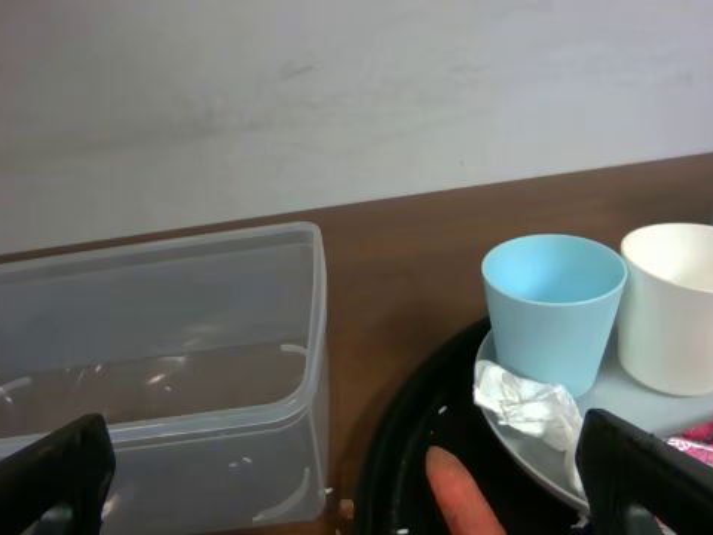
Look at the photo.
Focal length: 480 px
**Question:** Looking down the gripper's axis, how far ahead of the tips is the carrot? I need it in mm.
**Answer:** Approx. 86 mm.

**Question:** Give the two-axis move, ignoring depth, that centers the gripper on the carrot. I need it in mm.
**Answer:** The offset is 56 mm right and 133 mm down.

